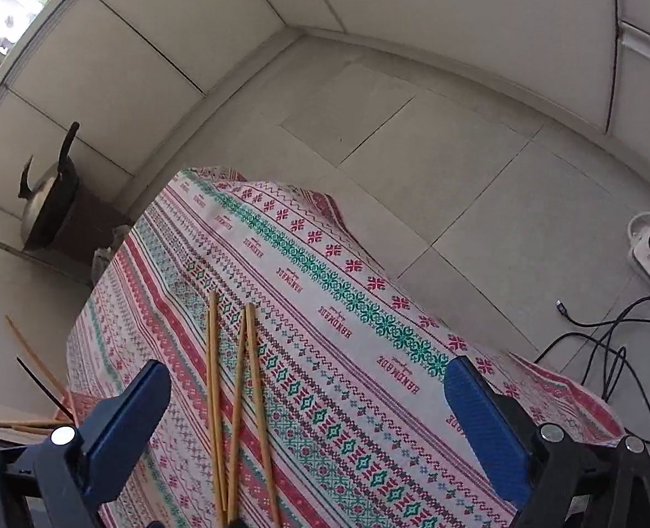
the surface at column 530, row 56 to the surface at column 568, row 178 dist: 22 cm
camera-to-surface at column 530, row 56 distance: 40 cm
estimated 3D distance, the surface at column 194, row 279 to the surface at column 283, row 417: 21 cm
